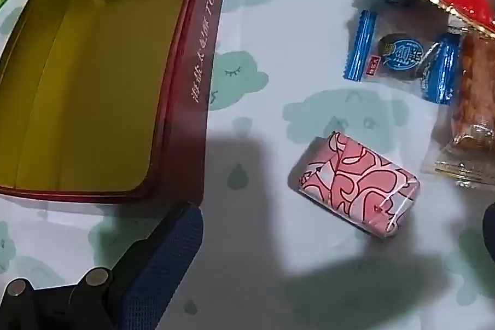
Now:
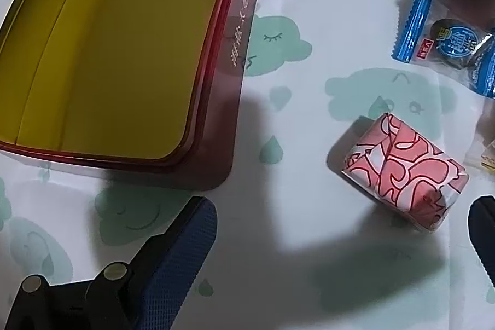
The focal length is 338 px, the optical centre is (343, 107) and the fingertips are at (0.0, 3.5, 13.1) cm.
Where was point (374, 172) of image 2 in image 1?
[325, 187]
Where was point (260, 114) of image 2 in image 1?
[225, 144]
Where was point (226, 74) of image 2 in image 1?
[189, 109]
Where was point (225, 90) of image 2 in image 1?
[190, 124]
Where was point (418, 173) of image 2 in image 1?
[367, 185]
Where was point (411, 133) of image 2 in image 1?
[358, 148]
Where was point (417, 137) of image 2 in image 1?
[364, 150]
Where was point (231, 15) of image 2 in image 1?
[188, 55]
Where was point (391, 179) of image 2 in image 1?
[341, 193]
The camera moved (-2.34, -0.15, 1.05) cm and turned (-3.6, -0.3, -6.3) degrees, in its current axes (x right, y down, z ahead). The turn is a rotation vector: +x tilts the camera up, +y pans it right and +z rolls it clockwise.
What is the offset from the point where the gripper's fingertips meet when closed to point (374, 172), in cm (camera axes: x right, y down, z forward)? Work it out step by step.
Match in image 1: (325, 187)
Lens distortion: small
Without the rotation = (325, 187) rotated by (3.6, 0.3, 6.3) degrees = (320, 163)
Parallax in x = 320 - 374 = -54 px
Pixels from centre = 320 - 343 = -23 px
Depth = (focal length * move right - pixels from centre * move ahead) / parallax = (338 * (-2.34) - (-23) * 1.05) / (-54) = (-790.92 - (-24.15)) / (-54) = -766.77 / (-54) = 14.2 cm
Right of the camera = (x - centre x) * depth / focal length = (374 - 343) * 14.2 / 338 = 1.3 cm
Down from the camera = (y - centre y) * depth / focal length = (172 - 107) * 14.2 / 338 = 2.7 cm
From the fingertips = (right, down, depth) - fingertips = (1.3, 2.7, 14.2) - (0.0, 3.5, 13.1) = (1.3, -0.8, 1.1) cm
Would the fingertips close on that exact spot? maybe
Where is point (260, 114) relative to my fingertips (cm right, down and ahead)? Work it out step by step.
Match in image 1: (225, 144)
Lens distortion: too large to triangulate
Depth by eye ~ 17.0 cm
Right of the camera = (x - centre x) * depth / focal length = (260 - 343) * 17.0 / 338 = -4.2 cm
Down from the camera = (y - centre y) * depth / focal length = (114 - 107) * 17.0 / 338 = 0.4 cm
From the fingertips = (right, down, depth) - fingertips = (-4.2, 0.4, 17.0) - (0.0, 3.5, 13.1) = (-4.2, -3.1, 3.9) cm
Would the fingertips close on that exact spot? no
